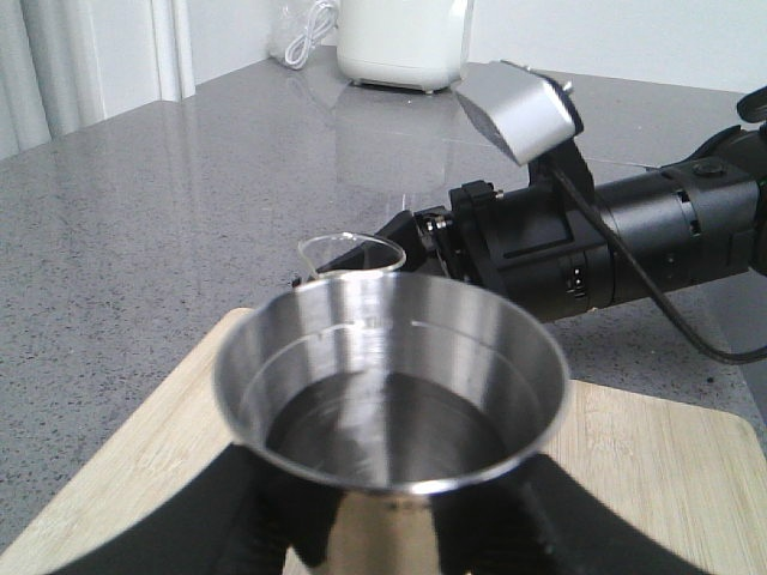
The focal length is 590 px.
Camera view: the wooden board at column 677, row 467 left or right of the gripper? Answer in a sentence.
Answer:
Aligning the TCP with the wooden board at column 677, row 467 requires a shift to the right.
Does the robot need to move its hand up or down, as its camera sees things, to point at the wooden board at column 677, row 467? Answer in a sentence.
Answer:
Going by the hand-eye camera, the hand must shift toward the wooden board at column 677, row 467 down.
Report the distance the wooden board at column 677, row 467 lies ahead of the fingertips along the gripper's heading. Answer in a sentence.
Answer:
The forward distance from the fingertips along the tool axis to the wooden board at column 677, row 467 is 11.5 cm.
